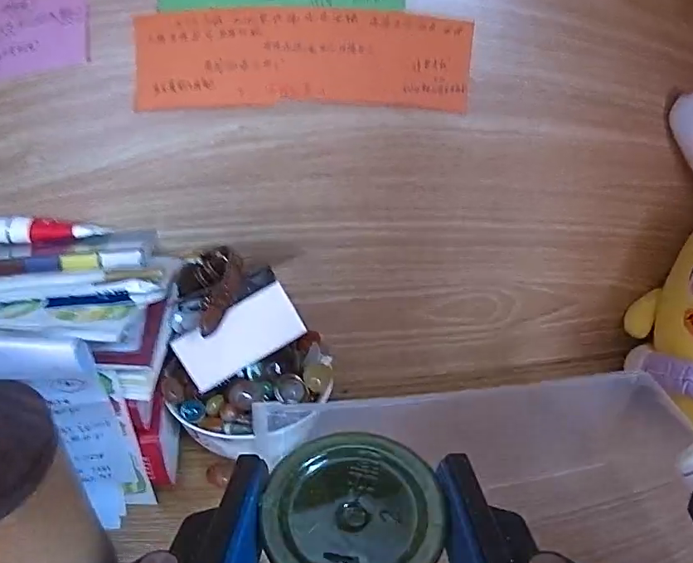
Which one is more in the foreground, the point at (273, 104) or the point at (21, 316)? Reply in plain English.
I'd say the point at (21, 316).
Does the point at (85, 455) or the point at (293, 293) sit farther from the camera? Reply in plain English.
The point at (293, 293), it's more distant.
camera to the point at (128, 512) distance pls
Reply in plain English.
27.4 centimetres from the camera.
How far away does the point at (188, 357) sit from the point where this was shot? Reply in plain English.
Somewhere near 27.7 centimetres.
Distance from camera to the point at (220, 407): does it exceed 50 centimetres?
no
